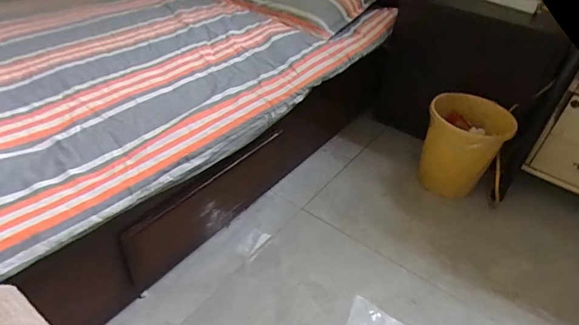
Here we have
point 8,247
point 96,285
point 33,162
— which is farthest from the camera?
point 96,285

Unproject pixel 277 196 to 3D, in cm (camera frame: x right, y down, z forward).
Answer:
(-3.7, 10.6, 123.9)

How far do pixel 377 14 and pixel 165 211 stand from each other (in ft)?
3.287

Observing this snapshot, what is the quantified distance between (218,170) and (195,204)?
0.095 meters

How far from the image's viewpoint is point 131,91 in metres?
0.896

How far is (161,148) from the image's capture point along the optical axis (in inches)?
29.88

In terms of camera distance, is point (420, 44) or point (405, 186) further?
point (420, 44)

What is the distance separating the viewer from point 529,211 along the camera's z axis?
1.269 metres

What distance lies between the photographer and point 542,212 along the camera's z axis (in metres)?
1.276

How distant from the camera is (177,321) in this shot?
0.890 m

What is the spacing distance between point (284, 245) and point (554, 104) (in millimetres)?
882

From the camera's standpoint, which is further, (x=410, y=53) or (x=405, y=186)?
(x=410, y=53)

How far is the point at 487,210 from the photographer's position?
1.247 m

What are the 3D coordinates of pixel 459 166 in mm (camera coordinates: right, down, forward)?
(510, 12, 1177)

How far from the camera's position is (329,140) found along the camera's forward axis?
4.763ft

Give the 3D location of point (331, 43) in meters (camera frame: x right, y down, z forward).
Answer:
(0.129, -0.364, 1.205)

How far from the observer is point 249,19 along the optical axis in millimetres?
1245

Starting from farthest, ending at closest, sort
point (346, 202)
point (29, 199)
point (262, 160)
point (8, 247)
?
point (346, 202) > point (262, 160) > point (29, 199) > point (8, 247)

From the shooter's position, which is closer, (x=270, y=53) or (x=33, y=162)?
(x=33, y=162)

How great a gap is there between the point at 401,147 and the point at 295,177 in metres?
0.507

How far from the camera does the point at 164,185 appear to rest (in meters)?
0.751

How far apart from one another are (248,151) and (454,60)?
946 millimetres

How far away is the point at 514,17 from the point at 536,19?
0.064m
